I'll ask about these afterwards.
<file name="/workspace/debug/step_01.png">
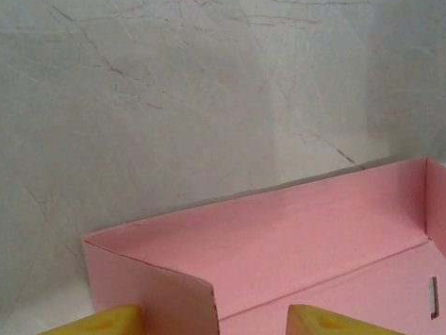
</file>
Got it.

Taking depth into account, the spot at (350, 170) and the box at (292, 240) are 38 mm apart.
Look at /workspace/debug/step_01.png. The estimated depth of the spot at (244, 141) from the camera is 127 mm.
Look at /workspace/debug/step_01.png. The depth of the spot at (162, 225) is 113 mm.
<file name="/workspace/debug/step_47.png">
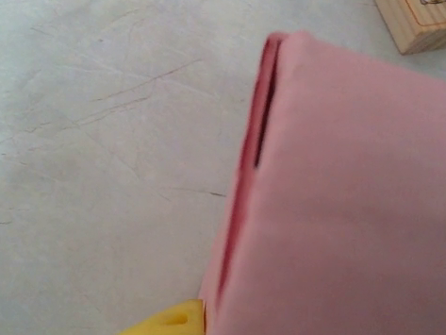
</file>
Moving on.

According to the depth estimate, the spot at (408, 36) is 165 mm from the camera.
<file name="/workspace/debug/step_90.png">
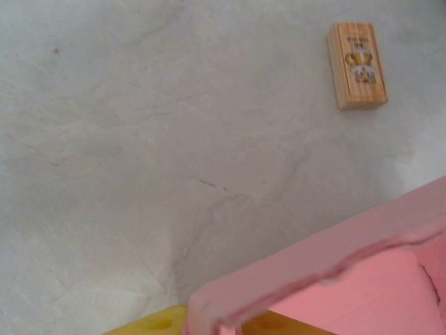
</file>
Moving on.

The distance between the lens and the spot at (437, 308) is 228 mm.
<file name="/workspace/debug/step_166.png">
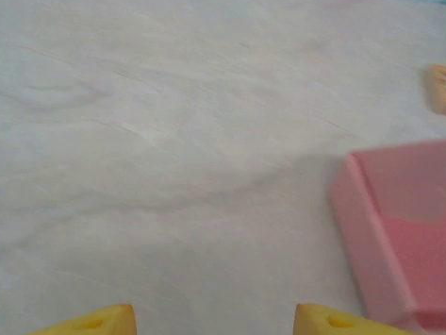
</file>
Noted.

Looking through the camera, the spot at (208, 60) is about 357 mm away.
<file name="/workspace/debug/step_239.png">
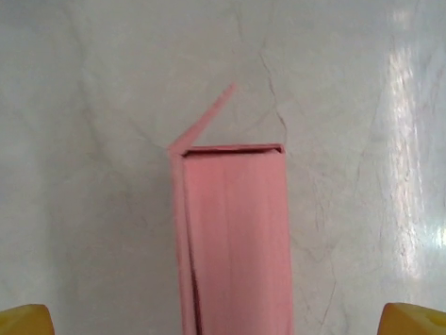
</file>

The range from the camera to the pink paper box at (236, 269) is 138 mm.
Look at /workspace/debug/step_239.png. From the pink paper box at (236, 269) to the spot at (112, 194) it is 135 mm.
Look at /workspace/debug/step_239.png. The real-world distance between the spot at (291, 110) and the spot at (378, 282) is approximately 128 mm.
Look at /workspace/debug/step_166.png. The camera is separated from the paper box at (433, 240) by 255 mm.
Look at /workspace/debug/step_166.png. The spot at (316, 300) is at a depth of 215 mm.
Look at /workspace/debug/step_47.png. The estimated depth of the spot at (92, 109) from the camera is 145 mm.
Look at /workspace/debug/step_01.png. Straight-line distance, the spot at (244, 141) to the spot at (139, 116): 37 mm.
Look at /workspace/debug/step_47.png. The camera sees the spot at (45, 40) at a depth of 156 mm.
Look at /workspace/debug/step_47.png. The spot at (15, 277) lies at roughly 118 mm from the camera.
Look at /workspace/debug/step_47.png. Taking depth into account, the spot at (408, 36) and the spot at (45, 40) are 156 mm apart.
